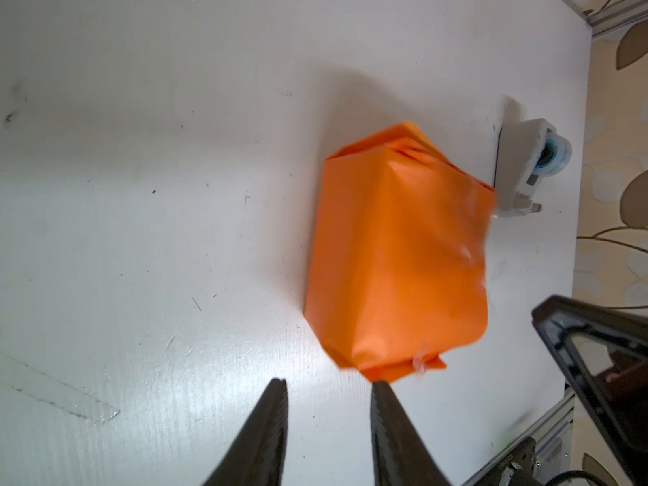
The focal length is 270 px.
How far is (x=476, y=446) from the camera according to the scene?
0.407m

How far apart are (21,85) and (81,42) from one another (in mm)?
39

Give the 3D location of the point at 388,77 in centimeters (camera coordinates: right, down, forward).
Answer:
(6.5, -15.6, 27.1)

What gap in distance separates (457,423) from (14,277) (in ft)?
1.566

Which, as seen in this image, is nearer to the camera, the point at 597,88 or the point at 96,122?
the point at 96,122

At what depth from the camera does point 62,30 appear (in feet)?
0.514

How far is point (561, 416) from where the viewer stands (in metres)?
0.569

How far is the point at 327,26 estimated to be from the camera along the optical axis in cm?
23.6

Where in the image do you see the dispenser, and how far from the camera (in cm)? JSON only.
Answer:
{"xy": [525, 168], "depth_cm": 34.4}

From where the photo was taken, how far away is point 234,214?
209mm

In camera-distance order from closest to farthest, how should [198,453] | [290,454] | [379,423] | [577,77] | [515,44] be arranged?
[379,423]
[198,453]
[290,454]
[515,44]
[577,77]

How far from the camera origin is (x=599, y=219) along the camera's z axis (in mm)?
556

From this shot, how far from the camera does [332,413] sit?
0.880 ft

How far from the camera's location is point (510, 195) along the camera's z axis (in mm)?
358

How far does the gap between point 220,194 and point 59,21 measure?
12.0cm

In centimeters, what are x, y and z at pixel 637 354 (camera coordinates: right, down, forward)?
(15.6, 5.2, 12.9)

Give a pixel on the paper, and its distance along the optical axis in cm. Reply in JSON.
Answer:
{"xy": [397, 260], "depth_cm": 19.6}

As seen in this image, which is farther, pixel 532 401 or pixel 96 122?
pixel 532 401

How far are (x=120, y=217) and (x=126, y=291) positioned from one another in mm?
45
